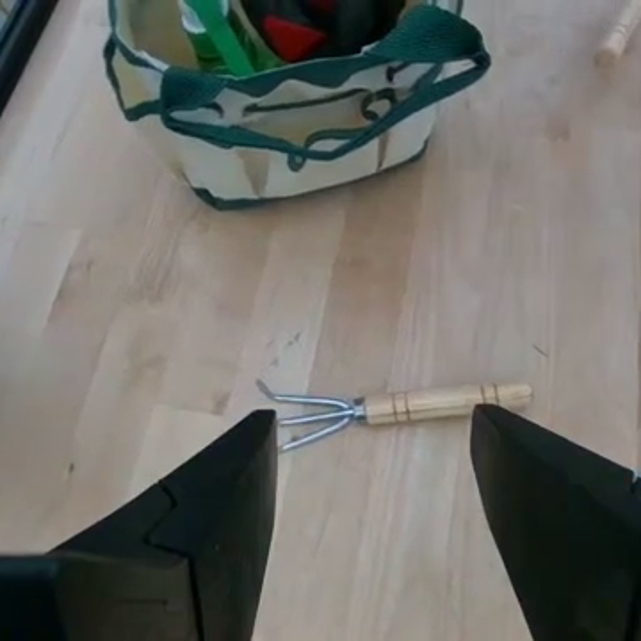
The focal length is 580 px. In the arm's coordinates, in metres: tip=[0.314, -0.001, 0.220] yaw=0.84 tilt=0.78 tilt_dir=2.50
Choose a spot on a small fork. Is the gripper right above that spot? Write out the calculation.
Small fork: at (401, 408)
Where the gripper would land: (375, 530)
Error right in the picture ~ 0.017 m
Error up in the picture ~ 0.065 m
Picture right, in the arm's axes = (cos(yaw), sin(yaw)) = (cos(0.84), sin(0.84)) = (0.667, 0.745)
Picture up, in the arm's axes = (-sin(yaw), cos(yaw)) = (-0.745, 0.667)
Move = error right * picture right + error up * picture up = 0.017 * (0.667, 0.745) + 0.065 * (-0.745, 0.667) = (-0.037, 0.056) m
New position = tip + move = (0.314, -0.001) + (-0.037, 0.056) = (0.277, 0.055) m
Length of the move = sqrt((-0.037)**2 + 0.056**2) = 0.067 m
Lined up (within 0.02 m)? 0.067 >= 0.02, so no
